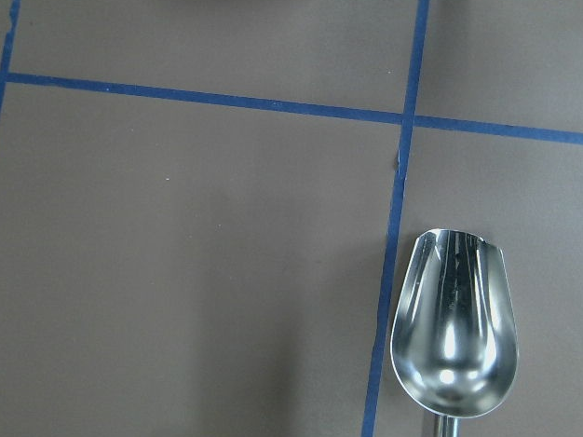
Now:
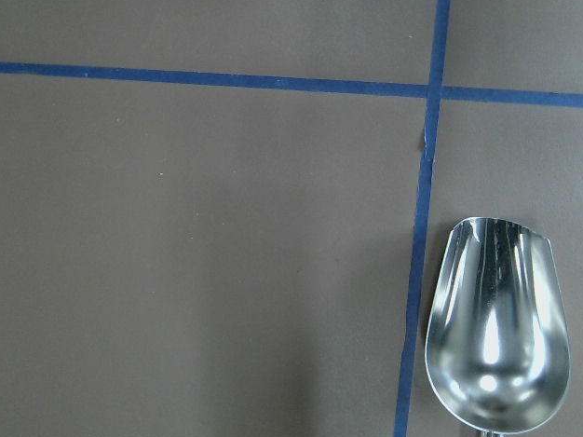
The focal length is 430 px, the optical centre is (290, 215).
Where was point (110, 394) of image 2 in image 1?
[105, 377]
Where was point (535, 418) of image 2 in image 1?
[486, 406]
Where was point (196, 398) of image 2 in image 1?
[185, 383]
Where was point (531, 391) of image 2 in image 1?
[483, 383]
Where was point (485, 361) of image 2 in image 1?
[445, 356]
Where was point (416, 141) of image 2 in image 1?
[391, 161]
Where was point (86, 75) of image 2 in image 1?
[107, 90]
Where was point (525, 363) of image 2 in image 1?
[479, 359]
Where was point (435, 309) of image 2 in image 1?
[401, 309]
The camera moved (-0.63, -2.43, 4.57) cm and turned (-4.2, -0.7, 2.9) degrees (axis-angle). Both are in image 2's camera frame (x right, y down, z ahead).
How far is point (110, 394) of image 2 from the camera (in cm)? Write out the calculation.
In image 1: (105, 377)
Lens distortion: small
Corrected for the turn = (105, 377) rotated by (4.2, 0.7, -2.9) degrees = (123, 350)
Disparity in y = 350 - 394 = -44 px
Pixels from centre = 350 - 215 = 135 px
Depth = (focal length · move down - pixels from centre · move ahead) / disparity = (430 · (-2.43) - 135 · 4.57) / (-44) = (-1044.9 - 616.95) / (-44) = -1661.85 / (-44) = 37.8 cm
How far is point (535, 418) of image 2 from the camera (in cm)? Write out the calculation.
In image 1: (486, 406)
Lens distortion: small
Corrected for the turn = (486, 406) rotated by (4.2, 0.7, -2.9) degrees = (495, 360)
Disparity in y = 360 - 418 = -58 px
Pixels from centre = 360 - 215 = 145 px
Depth = (focal length · move down - pixels from centre · move ahead) / disparity = (430 · (-2.43) - 145 · 4.57) / (-58) = (-1044.9 - 662.65) / (-58) = -1707.55 / (-58) = 29.4 cm
